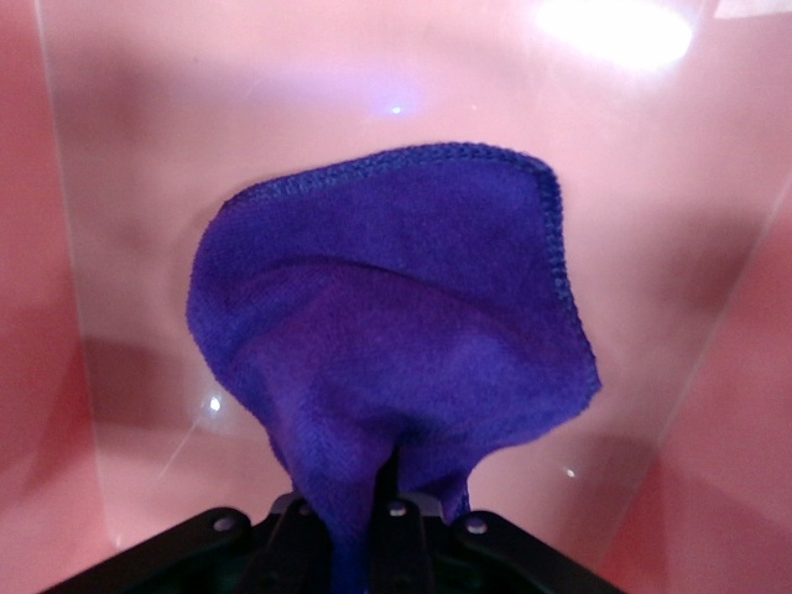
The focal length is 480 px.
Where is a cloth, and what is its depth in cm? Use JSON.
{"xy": [380, 303], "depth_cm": 13.3}
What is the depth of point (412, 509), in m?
0.118
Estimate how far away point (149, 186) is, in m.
0.145
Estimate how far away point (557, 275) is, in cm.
14.3
